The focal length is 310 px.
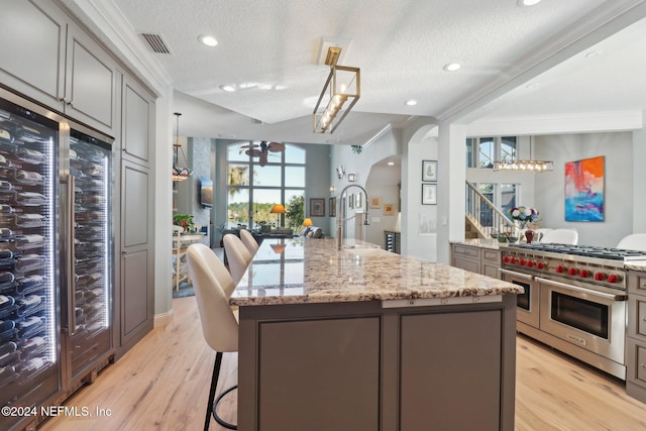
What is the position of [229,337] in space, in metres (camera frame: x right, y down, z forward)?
(-0.40, 0.52, 1.32)

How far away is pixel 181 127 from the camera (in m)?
5.64

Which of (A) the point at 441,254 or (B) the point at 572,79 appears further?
(A) the point at 441,254

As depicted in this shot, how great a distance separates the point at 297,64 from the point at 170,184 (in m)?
1.84

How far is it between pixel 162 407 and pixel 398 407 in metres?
1.46

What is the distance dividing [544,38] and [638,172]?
146 inches

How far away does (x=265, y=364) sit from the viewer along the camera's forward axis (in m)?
1.10

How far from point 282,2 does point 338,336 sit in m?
1.99

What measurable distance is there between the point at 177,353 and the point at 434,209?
4.96 meters

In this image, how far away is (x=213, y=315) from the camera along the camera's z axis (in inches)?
50.9

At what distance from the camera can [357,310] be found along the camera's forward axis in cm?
116

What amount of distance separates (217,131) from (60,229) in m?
4.48

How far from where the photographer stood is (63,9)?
1.79 meters

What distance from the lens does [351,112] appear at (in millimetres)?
5121

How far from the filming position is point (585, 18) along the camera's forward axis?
207 cm

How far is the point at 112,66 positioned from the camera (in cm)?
234

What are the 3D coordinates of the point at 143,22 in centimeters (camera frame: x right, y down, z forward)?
(-127, -137, 220)

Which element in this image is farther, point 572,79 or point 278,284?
point 572,79

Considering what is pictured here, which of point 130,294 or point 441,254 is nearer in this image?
point 130,294

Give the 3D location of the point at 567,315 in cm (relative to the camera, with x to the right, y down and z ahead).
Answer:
(200, 82, 252)

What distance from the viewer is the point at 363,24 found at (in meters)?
2.17

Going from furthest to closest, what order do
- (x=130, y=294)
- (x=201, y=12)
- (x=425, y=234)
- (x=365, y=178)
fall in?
1. (x=365, y=178)
2. (x=425, y=234)
3. (x=130, y=294)
4. (x=201, y=12)

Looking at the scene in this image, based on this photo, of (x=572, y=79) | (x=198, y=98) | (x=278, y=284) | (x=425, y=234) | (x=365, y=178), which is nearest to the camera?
(x=278, y=284)
